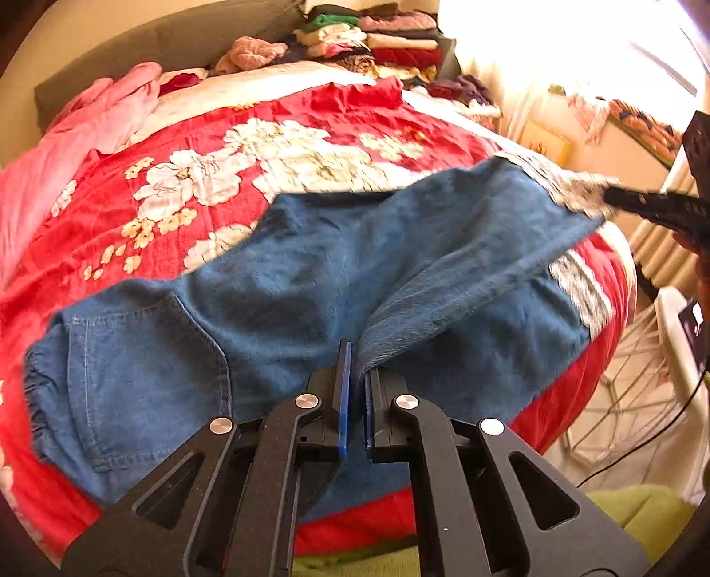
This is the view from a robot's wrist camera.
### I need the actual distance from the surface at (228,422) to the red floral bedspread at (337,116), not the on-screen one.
48.9 centimeters

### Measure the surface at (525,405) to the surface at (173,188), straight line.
40.1 centimeters

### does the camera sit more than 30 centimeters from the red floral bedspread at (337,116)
Yes

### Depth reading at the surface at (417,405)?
7.3 centimeters

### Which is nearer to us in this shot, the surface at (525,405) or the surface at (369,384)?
The surface at (369,384)

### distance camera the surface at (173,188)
25.6 centimeters

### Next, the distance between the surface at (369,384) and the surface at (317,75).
118.7 centimeters

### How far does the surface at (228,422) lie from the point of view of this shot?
6.4 centimeters

